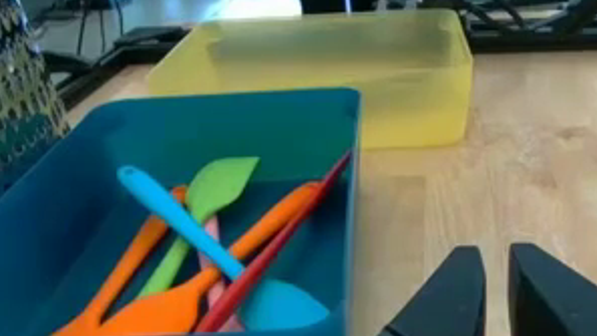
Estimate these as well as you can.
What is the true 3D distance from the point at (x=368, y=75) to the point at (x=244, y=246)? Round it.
Just about 32 cm.
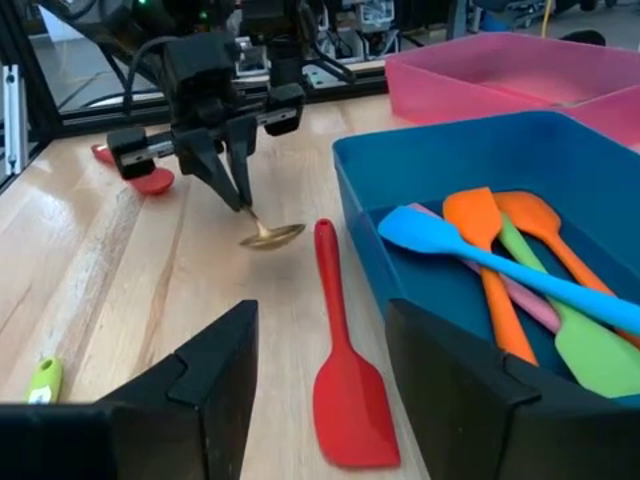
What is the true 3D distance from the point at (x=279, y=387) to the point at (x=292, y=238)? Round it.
Just about 12 cm.
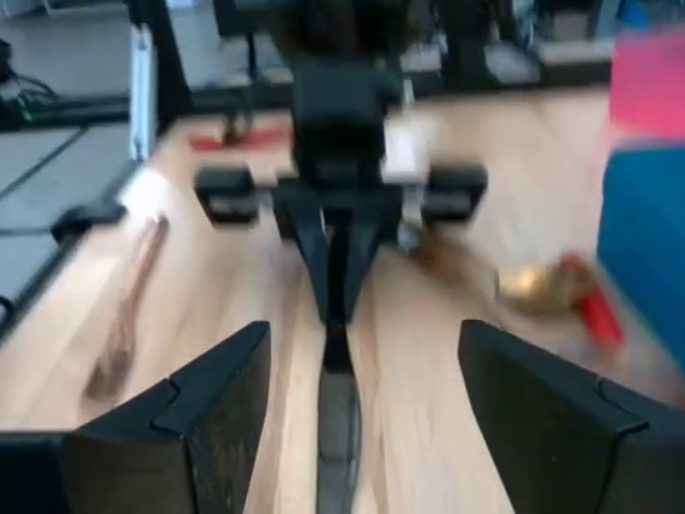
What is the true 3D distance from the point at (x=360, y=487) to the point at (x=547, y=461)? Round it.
Just about 14 cm.
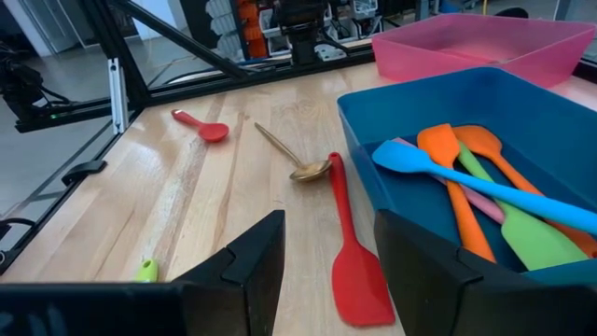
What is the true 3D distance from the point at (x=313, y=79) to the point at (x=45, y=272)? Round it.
Just about 50 cm.
